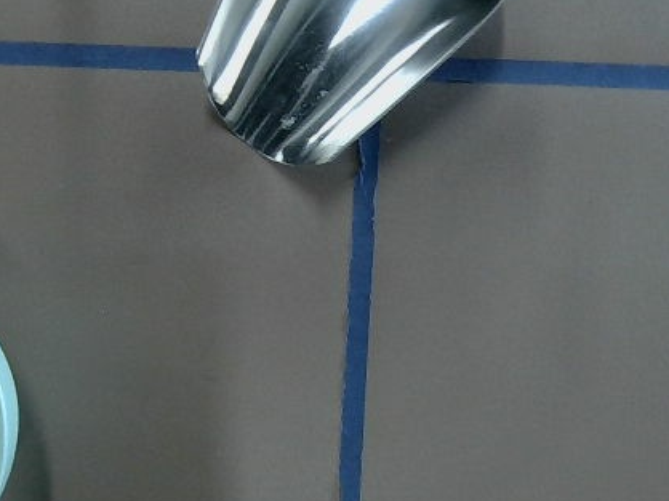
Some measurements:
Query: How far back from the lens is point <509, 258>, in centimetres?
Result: 32.9 cm
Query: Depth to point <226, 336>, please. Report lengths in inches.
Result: 12.8 in
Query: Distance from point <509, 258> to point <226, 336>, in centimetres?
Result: 12.9 cm
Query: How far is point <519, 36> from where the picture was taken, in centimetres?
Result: 32.7 cm
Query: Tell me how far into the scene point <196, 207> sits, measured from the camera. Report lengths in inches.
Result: 12.7 in
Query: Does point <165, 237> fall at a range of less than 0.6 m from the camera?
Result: yes
